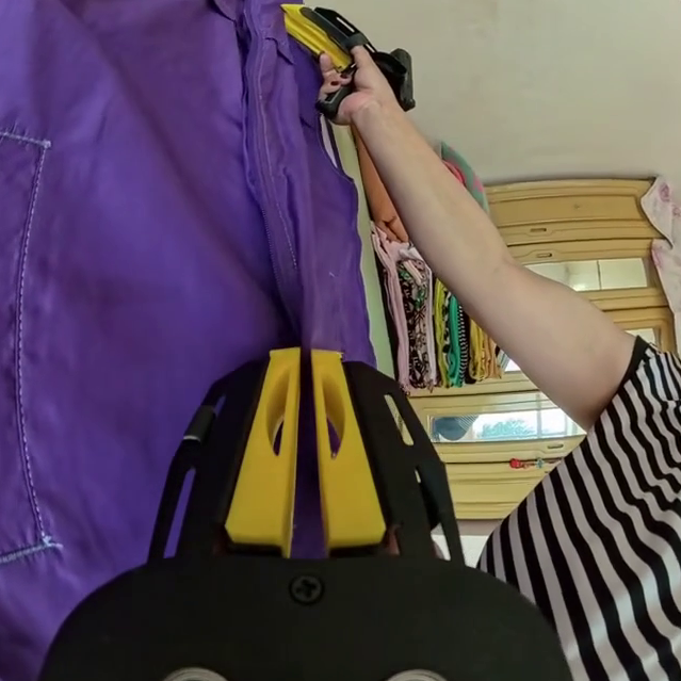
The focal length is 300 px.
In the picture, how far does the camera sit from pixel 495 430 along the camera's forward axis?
1494 mm

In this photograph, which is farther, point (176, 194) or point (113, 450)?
point (176, 194)

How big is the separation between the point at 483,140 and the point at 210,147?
143.8cm

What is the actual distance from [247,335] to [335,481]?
0.132 meters

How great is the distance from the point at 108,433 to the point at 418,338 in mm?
743

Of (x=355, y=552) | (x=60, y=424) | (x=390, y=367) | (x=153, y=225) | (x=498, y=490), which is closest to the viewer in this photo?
(x=355, y=552)

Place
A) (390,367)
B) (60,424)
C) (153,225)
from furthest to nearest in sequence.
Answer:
(390,367)
(153,225)
(60,424)

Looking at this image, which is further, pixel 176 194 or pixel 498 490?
pixel 498 490

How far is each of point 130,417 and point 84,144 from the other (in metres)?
0.135

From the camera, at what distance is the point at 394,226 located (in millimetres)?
788

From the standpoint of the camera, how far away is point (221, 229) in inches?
7.12

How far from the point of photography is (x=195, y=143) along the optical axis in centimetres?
16.7

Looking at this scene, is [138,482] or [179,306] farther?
[179,306]

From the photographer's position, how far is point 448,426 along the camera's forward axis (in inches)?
63.58

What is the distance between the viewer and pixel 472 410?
155.6 cm

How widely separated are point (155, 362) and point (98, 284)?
4.7cm

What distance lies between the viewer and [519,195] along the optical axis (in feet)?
4.587

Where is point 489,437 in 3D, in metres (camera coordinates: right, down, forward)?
(0.836, 0.516, 1.503)

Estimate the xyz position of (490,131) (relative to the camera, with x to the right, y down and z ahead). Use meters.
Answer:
(0.679, -0.918, 1.063)

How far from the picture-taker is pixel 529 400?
4.659 ft

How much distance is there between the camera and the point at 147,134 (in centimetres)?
12.5

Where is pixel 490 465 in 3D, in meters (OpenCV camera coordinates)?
(0.855, 0.672, 1.479)

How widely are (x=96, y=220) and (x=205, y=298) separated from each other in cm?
7.4
